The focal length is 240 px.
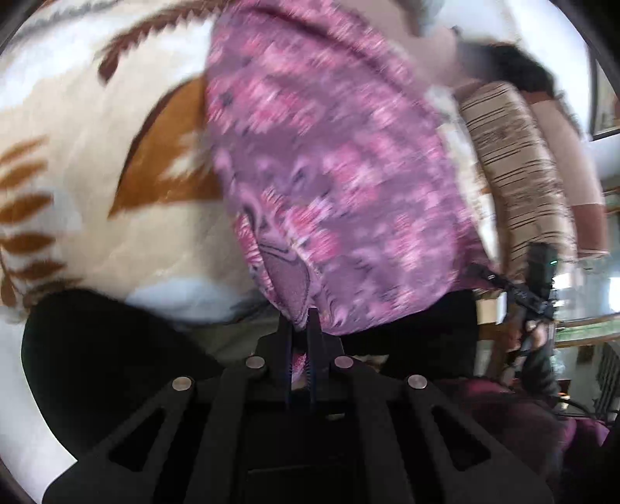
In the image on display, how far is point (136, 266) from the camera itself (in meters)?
0.107

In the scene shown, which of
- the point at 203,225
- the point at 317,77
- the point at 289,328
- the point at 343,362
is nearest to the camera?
the point at 343,362

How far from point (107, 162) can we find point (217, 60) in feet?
0.381

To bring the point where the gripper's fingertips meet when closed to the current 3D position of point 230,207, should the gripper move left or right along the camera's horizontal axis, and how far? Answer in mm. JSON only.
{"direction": "left", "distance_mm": 37}

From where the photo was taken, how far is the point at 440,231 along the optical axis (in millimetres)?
293

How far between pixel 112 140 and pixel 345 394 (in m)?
0.163

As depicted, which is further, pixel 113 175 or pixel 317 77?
pixel 317 77

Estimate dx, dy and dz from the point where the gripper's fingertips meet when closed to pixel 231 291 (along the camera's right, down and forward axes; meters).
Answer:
(-0.043, -0.011, 0.013)

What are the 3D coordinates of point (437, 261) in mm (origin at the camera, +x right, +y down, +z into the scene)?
(185, 12, 281)

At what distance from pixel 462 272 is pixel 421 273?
11.7 centimetres

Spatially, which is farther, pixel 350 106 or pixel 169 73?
pixel 350 106

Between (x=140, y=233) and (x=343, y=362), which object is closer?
(x=343, y=362)

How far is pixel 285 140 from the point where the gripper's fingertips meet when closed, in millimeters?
115

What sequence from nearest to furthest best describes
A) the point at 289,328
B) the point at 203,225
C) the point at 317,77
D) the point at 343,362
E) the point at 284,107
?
the point at 343,362 → the point at 289,328 → the point at 203,225 → the point at 284,107 → the point at 317,77

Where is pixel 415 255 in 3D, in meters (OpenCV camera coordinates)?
(0.130, 0.003, 0.246)

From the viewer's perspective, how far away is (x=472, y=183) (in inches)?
17.02

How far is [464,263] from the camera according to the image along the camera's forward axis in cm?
30.5

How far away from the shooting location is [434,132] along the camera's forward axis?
1.172 feet

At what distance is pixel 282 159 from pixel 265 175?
0.065 ft

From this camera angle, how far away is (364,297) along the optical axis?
7.67 inches

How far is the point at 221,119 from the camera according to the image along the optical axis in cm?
12.4

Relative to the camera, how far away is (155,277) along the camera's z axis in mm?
116

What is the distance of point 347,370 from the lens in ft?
0.240

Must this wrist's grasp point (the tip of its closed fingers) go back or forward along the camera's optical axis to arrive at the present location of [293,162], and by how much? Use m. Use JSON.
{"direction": "forward", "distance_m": 0.025}

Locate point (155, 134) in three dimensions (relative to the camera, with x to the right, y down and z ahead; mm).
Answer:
(-84, -69, 107)

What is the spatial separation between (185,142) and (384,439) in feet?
0.529

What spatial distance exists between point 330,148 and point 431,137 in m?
0.293
